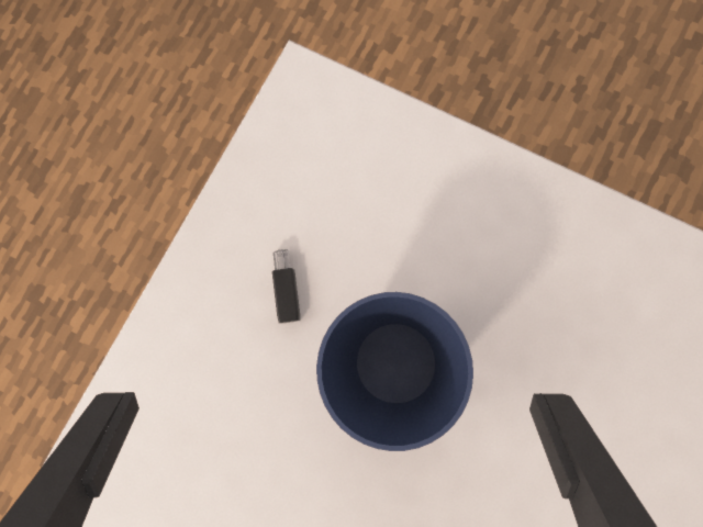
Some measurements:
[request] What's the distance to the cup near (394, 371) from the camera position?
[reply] roughly 37.8 cm
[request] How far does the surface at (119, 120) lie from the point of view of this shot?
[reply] roughly 131.7 cm
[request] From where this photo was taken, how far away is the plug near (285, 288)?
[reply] roughly 38.7 cm
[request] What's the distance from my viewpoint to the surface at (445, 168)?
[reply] roughly 40.0 cm
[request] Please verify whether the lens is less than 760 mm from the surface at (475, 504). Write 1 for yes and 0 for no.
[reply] 1
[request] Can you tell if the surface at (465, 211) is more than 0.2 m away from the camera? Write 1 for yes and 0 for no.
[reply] 1
